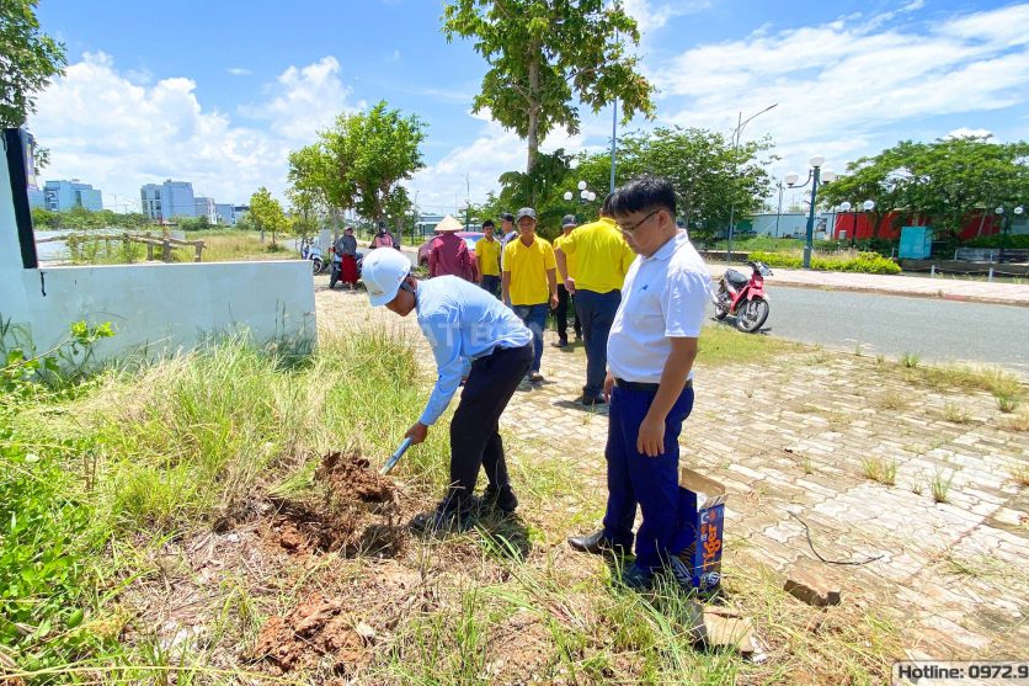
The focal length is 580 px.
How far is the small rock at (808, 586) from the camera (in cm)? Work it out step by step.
Opposite edges: (786, 576), (840, 601)
Actual size ~ 23.8 cm
Size in pixels = sqrt((840 - 786)**2 + (601 - 576)**2) = 60 px
Depth = focal length * actual size / size in pixels = 580 * 23.8 / 60 = 230.1 cm
